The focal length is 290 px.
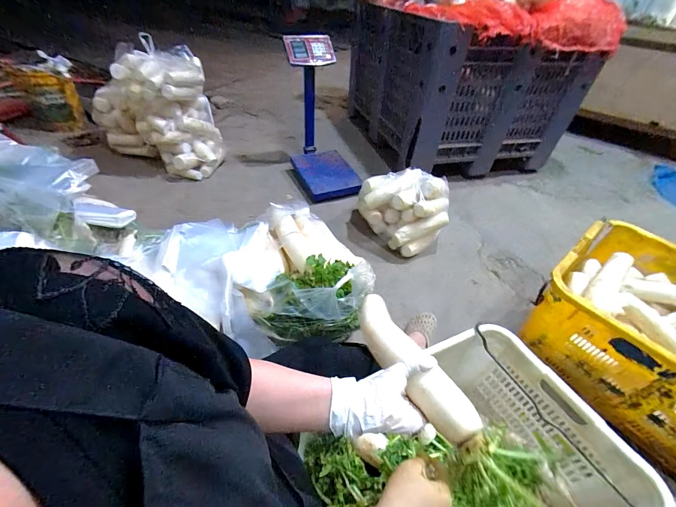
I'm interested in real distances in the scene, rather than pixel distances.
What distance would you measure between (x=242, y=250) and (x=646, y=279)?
120.6cm

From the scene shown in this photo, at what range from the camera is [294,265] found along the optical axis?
0.83 metres

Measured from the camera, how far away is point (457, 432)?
1.319 feet

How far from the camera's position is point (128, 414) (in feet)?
0.59

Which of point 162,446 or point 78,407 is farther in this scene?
point 162,446

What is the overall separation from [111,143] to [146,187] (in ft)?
1.19

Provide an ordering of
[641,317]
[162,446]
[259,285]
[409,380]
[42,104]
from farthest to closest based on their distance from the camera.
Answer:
1. [42,104]
2. [641,317]
3. [259,285]
4. [409,380]
5. [162,446]

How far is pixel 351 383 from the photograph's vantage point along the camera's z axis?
396 millimetres

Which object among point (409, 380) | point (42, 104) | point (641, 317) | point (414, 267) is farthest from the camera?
point (42, 104)

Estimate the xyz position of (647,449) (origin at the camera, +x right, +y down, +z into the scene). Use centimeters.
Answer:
(83.9, 53.2, 79.7)

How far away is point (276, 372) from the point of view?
39.1cm

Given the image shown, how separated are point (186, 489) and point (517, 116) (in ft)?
6.63

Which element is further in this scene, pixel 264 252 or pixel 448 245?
pixel 448 245

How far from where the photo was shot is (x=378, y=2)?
6.992ft

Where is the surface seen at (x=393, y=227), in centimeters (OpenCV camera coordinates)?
(24.3, -11.2, 129.5)

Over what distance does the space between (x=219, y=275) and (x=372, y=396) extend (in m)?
0.49

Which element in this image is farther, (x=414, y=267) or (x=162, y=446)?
(x=414, y=267)

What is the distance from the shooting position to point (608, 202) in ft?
5.21

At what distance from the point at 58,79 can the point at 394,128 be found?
1.81 m

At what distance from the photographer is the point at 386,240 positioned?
4.385ft

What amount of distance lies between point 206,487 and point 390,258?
114.3 centimetres

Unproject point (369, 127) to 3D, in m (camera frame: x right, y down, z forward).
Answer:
(0.217, -0.868, 2.029)

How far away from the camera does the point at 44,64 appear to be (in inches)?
58.76
